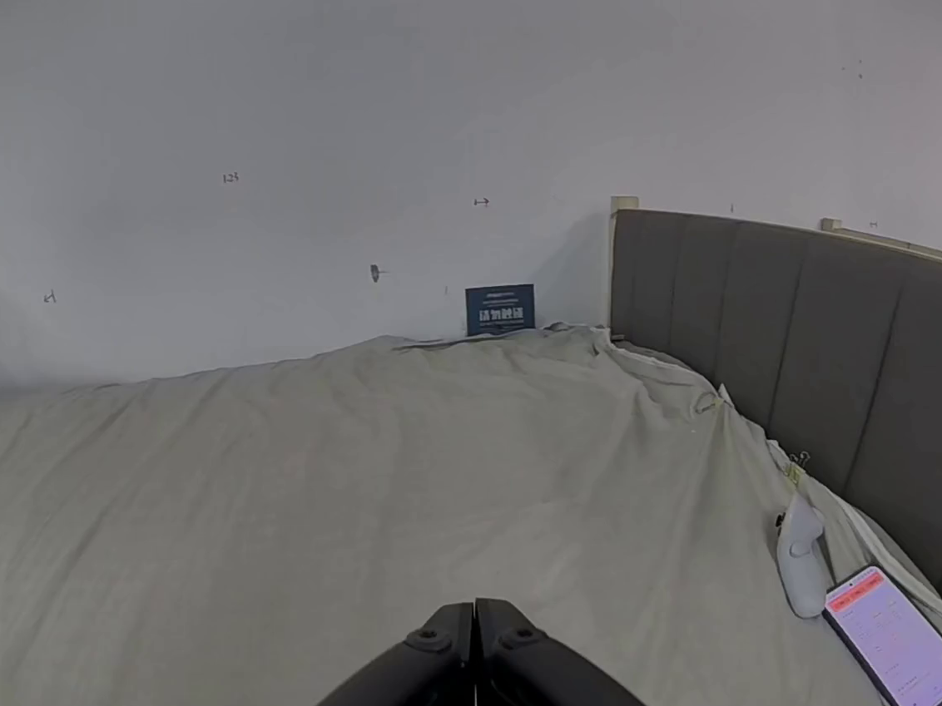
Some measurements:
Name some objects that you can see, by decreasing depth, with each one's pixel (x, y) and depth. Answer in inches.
dark blue sign: [494, 309], 47.7 in
white handheld device: [805, 575], 14.1 in

